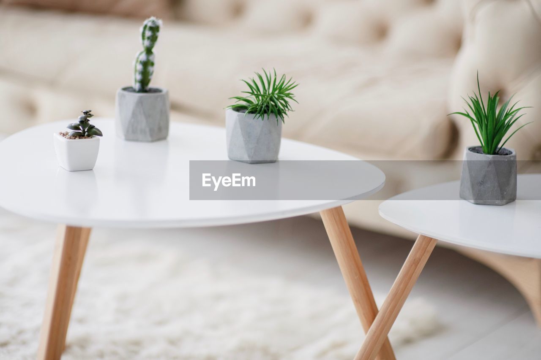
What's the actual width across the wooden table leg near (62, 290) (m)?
0.04
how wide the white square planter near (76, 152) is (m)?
0.06
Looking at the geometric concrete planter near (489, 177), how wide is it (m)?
0.08
